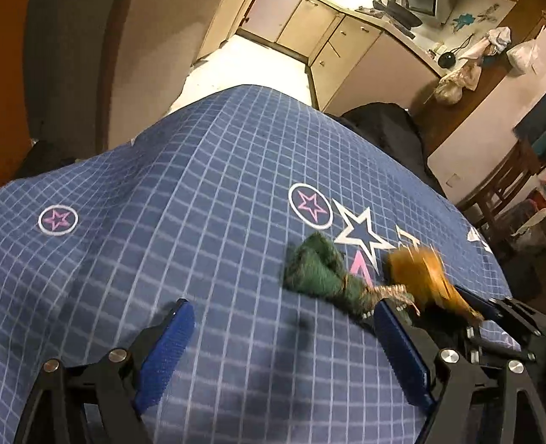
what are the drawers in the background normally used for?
Drawers are normally used for storing things like utensils, clothes or other household items.
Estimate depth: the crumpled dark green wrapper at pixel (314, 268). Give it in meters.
0.146 m or so.
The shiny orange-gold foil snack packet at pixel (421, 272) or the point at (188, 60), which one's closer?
Looks like the shiny orange-gold foil snack packet at pixel (421, 272).
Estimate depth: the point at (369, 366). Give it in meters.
I'd estimate 0.136 m.
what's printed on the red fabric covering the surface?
The fabric is blue, not red, and it's printed with stars and rows of small light marks.
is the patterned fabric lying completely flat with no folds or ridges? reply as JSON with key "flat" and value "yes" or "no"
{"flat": "no"}
